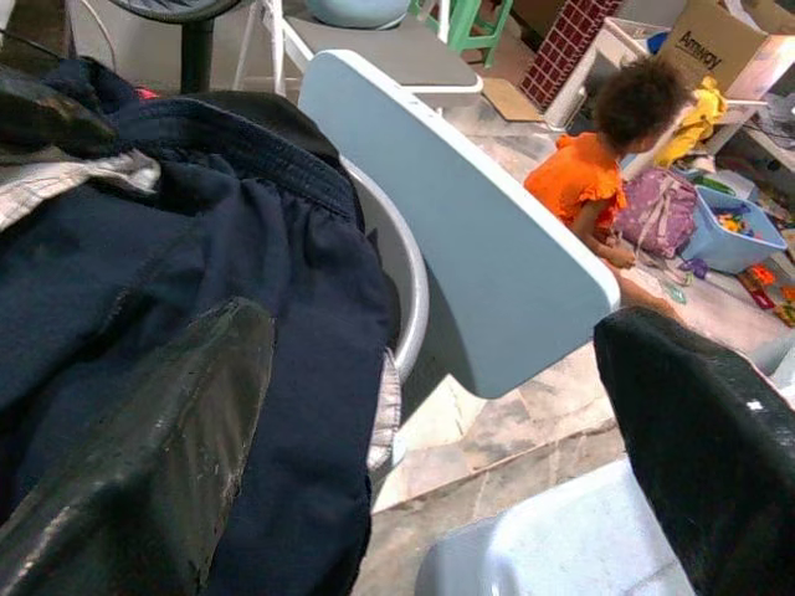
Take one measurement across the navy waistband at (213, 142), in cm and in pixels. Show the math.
Real span ≈ 16.4 cm
Edges: (116, 114), (348, 181)
Span in pixels = sqrt((348 - 116)^2 + (181 - 114)^2) = 241 px
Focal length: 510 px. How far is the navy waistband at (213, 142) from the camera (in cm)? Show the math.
Distance from the camera = focal length * real span / span in pixels = 510 * 16.4 / 241 = 34.7 cm
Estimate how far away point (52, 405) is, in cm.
21.4
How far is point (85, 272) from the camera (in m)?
0.248
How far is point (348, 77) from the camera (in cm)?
47.9
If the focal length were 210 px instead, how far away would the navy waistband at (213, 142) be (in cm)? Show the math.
Distance from the camera = focal length * real span / span in pixels = 210 * 16.4 / 241 = 14.3 cm
